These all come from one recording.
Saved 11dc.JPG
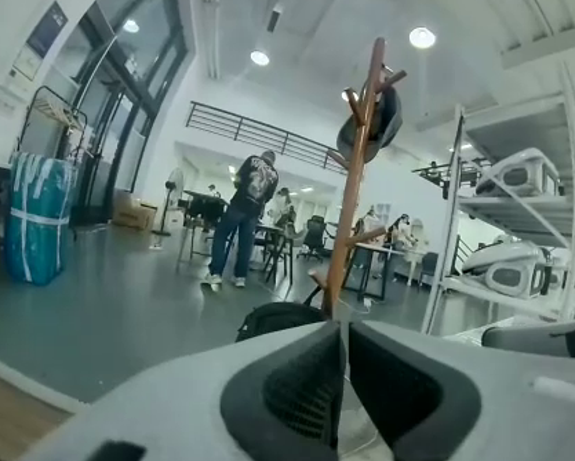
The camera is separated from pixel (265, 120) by 18.8ft.
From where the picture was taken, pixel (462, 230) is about 11.7ft away.
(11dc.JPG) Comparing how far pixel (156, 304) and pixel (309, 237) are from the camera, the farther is pixel (309, 237).
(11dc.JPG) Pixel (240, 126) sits 18.3ft from the camera.
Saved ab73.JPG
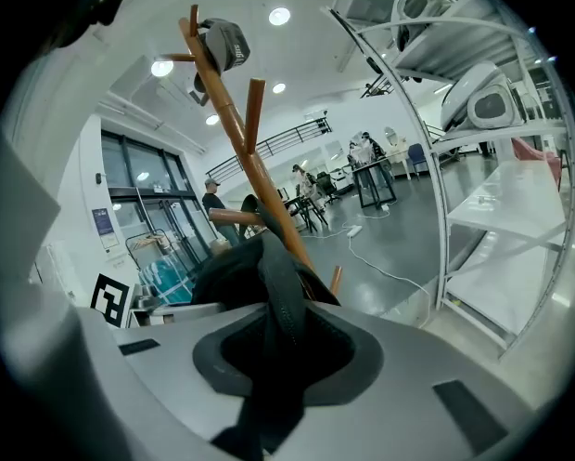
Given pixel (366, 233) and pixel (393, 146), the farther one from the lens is pixel (393, 146).
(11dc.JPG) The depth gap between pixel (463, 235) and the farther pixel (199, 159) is 6.6ft.
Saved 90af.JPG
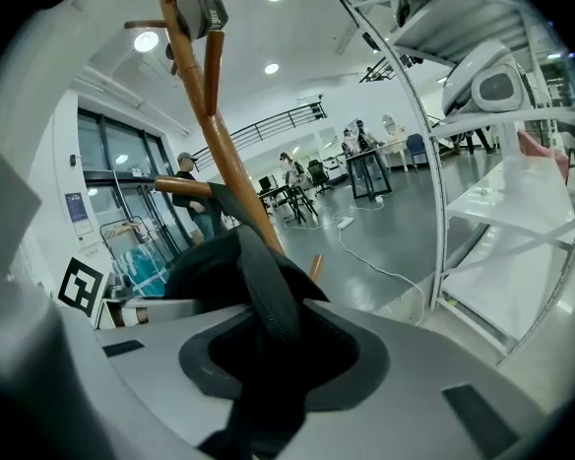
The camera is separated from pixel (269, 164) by 17.8ft.
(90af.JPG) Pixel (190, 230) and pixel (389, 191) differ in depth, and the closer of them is pixel (389, 191).
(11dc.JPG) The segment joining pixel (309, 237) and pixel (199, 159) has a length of 12.1ft.
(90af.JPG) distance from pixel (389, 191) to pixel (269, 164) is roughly 14.8ft
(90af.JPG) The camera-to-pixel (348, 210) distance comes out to 7.2ft.
